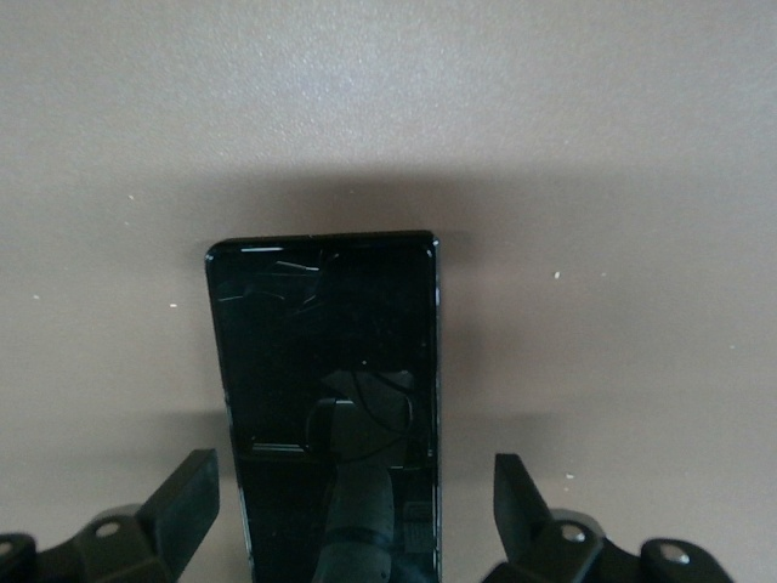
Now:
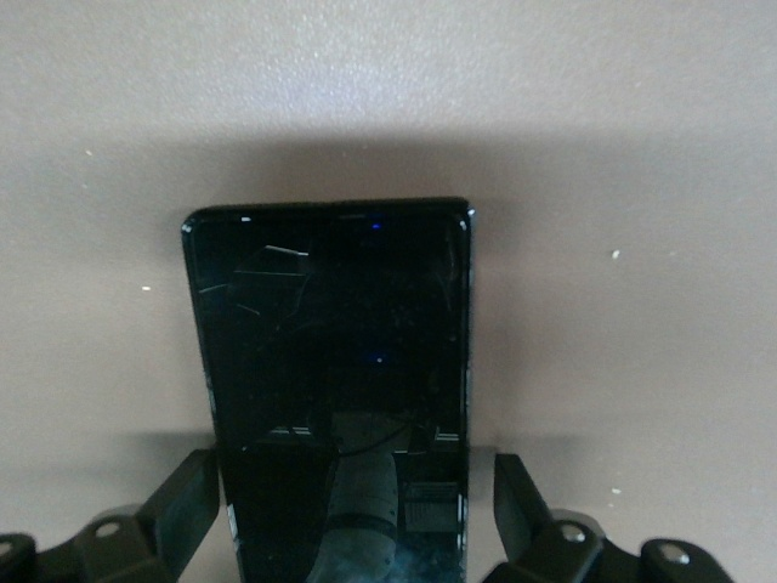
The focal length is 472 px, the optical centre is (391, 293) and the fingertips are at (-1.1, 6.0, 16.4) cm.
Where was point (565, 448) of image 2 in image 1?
[530, 425]
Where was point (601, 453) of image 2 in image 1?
[563, 429]
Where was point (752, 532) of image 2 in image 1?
[715, 498]
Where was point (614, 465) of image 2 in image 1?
[575, 439]
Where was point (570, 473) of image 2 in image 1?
[535, 446]
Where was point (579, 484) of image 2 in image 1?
[544, 455]
